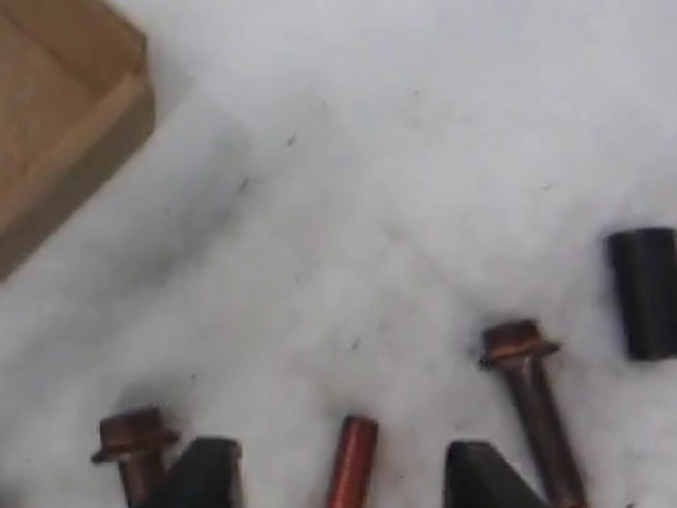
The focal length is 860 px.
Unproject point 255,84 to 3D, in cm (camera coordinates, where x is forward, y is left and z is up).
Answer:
(23.0, 2.2, 4.5)

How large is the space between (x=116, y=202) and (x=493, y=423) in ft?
0.362

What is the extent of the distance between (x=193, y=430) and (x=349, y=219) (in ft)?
0.217

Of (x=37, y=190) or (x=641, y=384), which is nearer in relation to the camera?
(x=37, y=190)

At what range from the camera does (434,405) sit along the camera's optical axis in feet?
0.718

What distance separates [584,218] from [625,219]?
11 millimetres

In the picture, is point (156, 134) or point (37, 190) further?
point (156, 134)

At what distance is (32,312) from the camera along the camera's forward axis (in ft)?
0.685

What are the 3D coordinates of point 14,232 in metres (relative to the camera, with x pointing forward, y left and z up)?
(0.182, 0.068, 0.005)

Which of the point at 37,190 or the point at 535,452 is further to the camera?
the point at 535,452

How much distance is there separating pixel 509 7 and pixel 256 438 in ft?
0.453

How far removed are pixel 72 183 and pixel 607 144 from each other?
0.143 metres

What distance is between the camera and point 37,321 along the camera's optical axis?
0.209 metres

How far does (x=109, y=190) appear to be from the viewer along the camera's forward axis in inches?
8.58

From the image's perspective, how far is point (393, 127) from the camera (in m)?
0.233

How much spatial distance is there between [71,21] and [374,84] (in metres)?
0.080

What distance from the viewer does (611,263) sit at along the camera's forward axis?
0.746 ft

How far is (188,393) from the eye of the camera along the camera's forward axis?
211 mm

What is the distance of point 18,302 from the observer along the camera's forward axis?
20.9 cm

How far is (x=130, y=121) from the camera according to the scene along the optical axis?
0.194 metres

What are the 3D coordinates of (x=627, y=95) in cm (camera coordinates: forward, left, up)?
(24.6, -8.1, 4.5)
